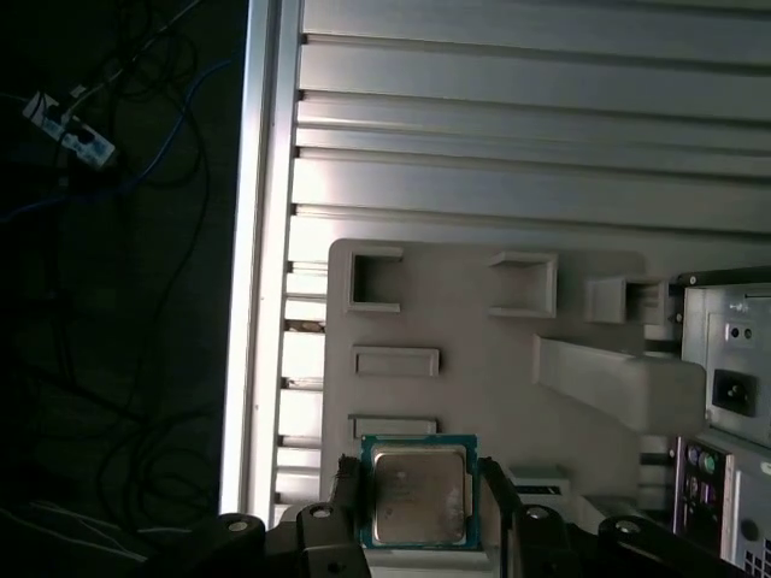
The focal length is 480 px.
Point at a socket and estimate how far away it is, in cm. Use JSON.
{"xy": [84, 141], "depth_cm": 112.6}
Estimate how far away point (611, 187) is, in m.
0.330
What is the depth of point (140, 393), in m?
1.144
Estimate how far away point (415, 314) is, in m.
0.319
